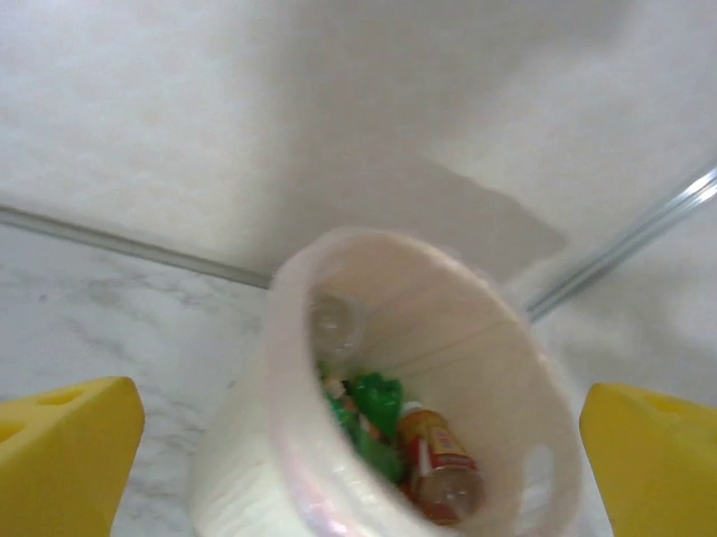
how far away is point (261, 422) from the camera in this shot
Approx. 30 cm.
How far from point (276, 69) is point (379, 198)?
Approx. 23 cm.
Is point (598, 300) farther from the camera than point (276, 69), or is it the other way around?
Point (598, 300).
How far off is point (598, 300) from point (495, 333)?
Approx. 48 cm.
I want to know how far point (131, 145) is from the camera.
Approx. 50 cm.
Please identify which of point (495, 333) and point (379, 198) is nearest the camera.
Point (495, 333).
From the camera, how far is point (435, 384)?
Approx. 48 cm.
